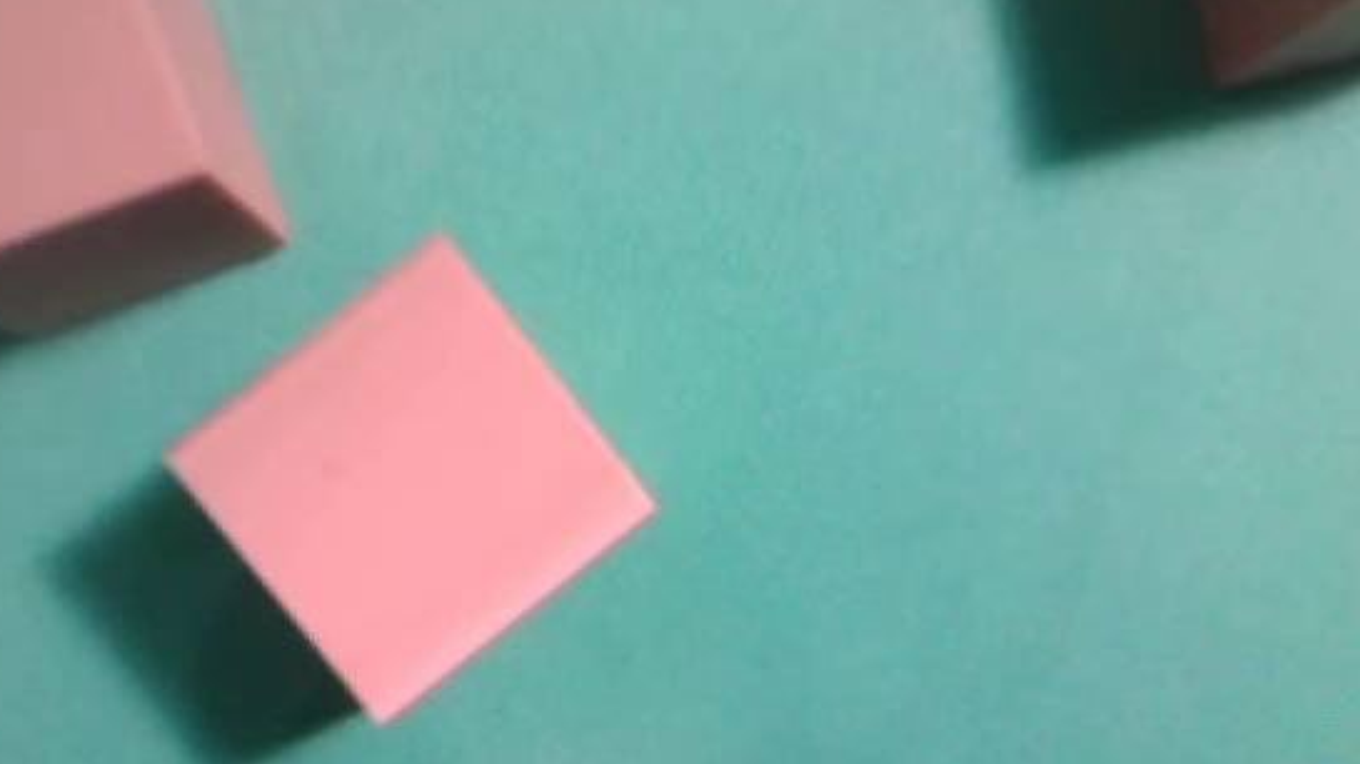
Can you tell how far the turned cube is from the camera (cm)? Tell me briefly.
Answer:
It's about 10 cm away.
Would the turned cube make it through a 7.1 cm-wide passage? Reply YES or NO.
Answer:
YES
